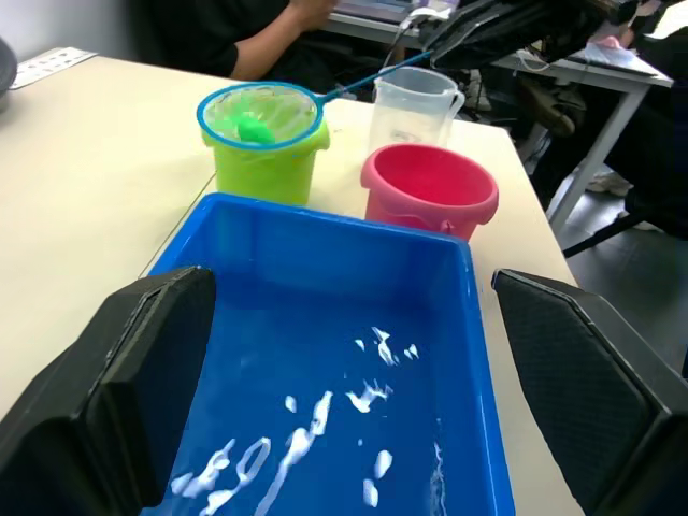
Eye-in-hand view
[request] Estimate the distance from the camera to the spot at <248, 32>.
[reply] 90 centimeters
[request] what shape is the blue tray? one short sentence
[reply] The blue tray is rectangular with raised sides.
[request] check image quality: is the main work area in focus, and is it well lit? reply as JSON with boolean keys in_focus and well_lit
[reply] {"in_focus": true, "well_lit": true}
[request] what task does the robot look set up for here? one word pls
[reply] Cleaning
